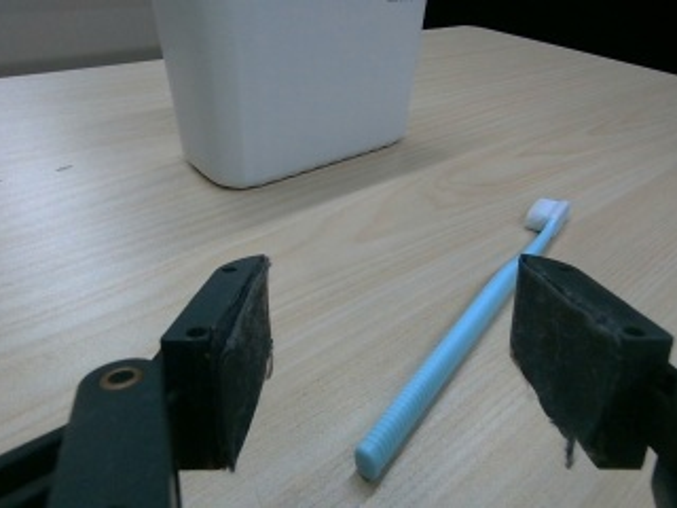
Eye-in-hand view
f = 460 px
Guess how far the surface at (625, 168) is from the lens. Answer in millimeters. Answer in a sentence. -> The camera sees the surface at (625, 168) at a depth of 316 millimeters.
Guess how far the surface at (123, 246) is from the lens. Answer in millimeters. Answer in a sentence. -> The camera sees the surface at (123, 246) at a depth of 202 millimeters.
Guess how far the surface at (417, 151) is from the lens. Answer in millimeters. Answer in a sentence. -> The camera sees the surface at (417, 151) at a depth of 321 millimeters.
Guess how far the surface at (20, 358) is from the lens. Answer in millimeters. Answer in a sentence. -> The camera sees the surface at (20, 358) at a depth of 148 millimeters.
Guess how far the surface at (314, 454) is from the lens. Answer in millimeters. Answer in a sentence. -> The camera sees the surface at (314, 454) at a depth of 129 millimeters.
